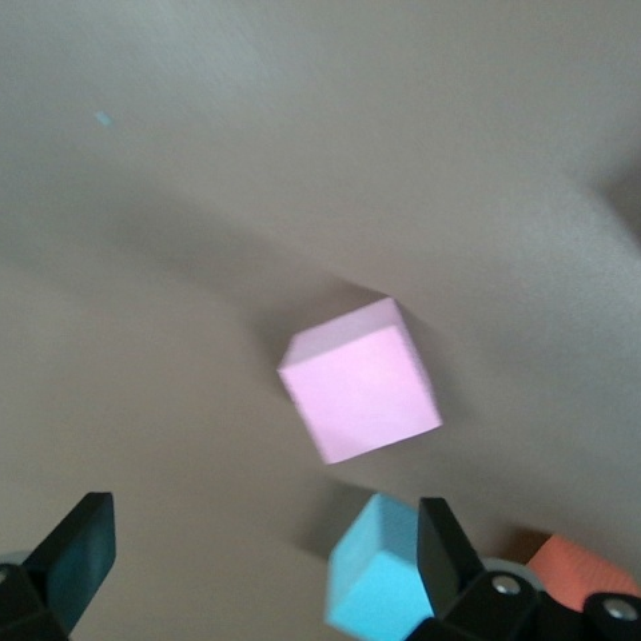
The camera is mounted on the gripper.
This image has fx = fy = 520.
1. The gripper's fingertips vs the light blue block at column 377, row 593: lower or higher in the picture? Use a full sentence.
In the picture, the gripper's fingertips appear higher than the light blue block at column 377, row 593.
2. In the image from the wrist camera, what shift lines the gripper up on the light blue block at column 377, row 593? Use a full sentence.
You point straight at the light blue block at column 377, row 593 after moving 56 millimeters to the right and 107 millimeters down.
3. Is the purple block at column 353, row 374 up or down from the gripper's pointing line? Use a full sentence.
For pointing at the purple block at column 353, row 374, the required vertical shift in gripper coordinates is up.
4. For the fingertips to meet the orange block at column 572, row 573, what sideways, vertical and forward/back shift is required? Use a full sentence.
Your fingertips get to the orange block at column 572, row 573 if you move the hand 175 millimeters to the right, 99 millimeters down and 137 millimeters forward.
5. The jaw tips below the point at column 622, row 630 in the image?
No.
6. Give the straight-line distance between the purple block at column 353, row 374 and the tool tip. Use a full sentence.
The gap between the jaw tips and the purple block at column 353, row 374 is about 112 millimeters.
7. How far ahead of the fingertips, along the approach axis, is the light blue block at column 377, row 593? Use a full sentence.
Ignoring sideways offset, the light blue block at column 377, row 593 is ahead of the fingertips along the gripper's pointing direction by 130 millimeters.
